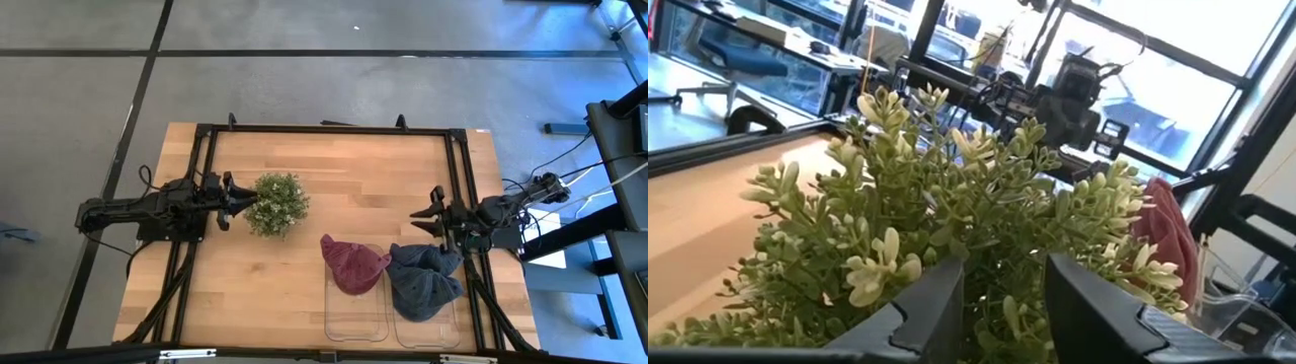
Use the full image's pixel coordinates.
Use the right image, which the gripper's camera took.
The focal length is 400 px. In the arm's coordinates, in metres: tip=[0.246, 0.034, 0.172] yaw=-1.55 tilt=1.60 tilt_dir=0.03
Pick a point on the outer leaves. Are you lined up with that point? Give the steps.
Outer leaves: pixel (879, 259)
Going straight down, the gripper lands at: (962, 360)
Gap right in the picture ≈ -0.034 m
Gap up in the picture ≈ 0.011 m
Picture right, in the arm's axes = (cos(yaw), sin(yaw)) = (cos(-1.55), sin(-1.55)) = (0.021, -1.000)
Picture up, in the arm's axes = (-sin(yaw), cos(yaw)) = (1.000, 0.021)
Move = gap right × picture right + gap up × picture up = -0.034 × (0.021, -1.000) + 0.011 × (1.000, 0.021) = (0.010, 0.034) m
New position = tip + move = (0.246, 0.034) + (0.010, 0.034) = (0.256, 0.068) m
Length of the move = √(0.010² + 0.034²) = 0.035 m
Lined up (within 0.02 m)? 0.035 ≥ 0.02, so no
